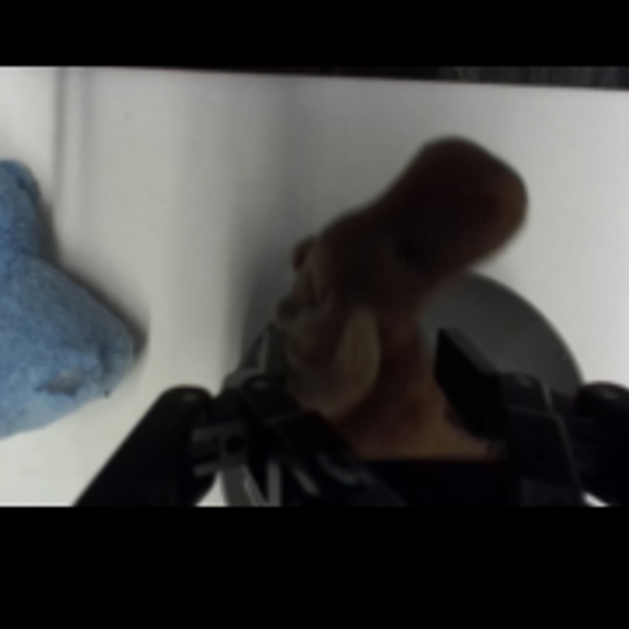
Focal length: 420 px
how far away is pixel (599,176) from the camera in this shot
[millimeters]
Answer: 264 mm
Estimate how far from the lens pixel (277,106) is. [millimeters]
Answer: 240 mm
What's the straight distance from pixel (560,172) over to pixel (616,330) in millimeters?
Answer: 105 mm
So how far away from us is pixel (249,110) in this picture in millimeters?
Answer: 239 mm
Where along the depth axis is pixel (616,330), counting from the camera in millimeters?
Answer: 277 mm
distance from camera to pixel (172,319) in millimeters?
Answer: 248 mm
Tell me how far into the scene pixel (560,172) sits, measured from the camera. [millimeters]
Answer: 261 mm
